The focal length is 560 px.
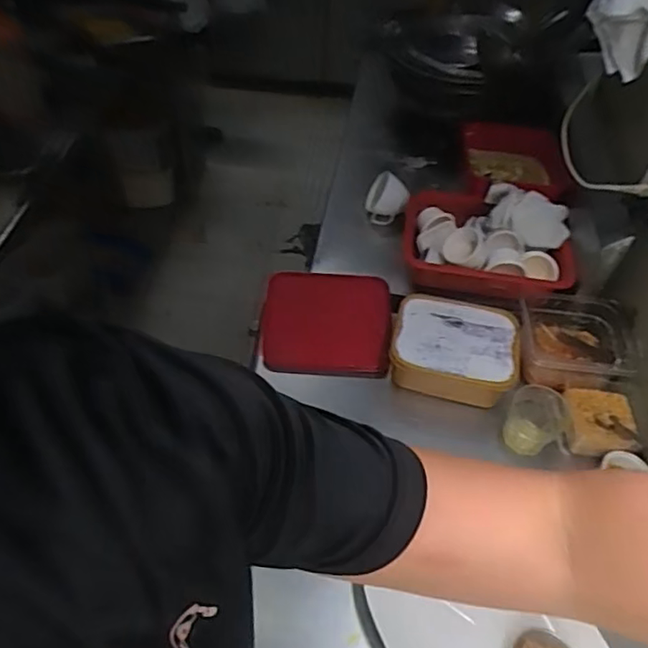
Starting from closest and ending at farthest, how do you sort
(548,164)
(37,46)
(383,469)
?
(383,469), (548,164), (37,46)

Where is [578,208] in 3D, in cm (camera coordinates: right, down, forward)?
(43.6, -19.8, 96.1)

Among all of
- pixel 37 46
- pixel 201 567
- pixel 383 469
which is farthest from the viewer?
pixel 37 46

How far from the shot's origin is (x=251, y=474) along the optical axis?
240 mm

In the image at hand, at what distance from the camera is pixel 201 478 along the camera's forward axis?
8.82 inches

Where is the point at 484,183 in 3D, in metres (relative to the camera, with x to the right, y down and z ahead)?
(0.284, -0.248, 0.992)

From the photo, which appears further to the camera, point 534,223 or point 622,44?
point 534,223

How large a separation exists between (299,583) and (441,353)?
0.383m

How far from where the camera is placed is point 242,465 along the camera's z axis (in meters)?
0.238

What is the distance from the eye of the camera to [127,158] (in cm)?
173.0

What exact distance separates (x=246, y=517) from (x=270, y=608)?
1.595ft

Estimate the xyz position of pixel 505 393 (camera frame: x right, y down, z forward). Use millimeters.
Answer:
(265, 102, 818)

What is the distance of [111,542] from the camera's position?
206mm

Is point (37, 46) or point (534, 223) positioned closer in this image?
point (534, 223)

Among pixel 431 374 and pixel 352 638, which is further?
pixel 431 374

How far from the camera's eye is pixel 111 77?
4.814 ft

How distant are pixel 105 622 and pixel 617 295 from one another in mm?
876

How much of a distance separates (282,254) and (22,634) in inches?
74.13

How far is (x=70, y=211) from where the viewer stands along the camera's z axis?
6.089 ft

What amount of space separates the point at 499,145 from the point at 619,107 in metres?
0.321

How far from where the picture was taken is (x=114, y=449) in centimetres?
21.5

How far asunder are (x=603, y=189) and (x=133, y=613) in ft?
2.839

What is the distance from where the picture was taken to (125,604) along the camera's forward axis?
0.209m
